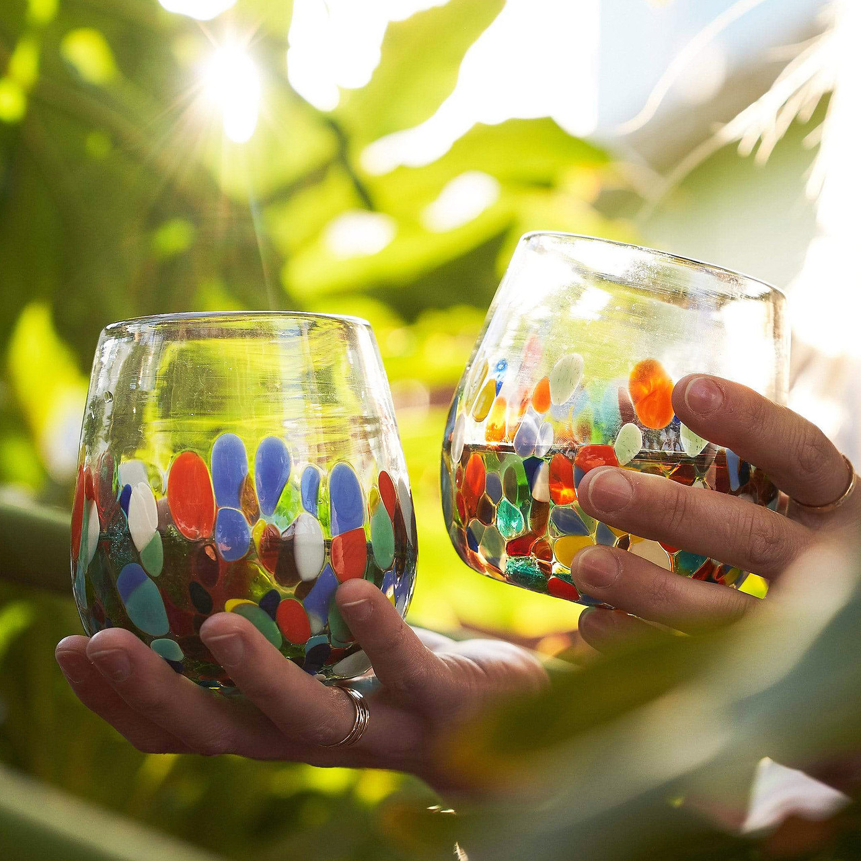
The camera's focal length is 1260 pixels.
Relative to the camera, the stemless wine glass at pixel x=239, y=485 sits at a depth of 0.32 m.
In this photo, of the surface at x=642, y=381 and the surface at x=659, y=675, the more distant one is the surface at x=642, y=381.
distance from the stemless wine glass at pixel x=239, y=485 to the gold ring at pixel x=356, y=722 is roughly 0.09 m
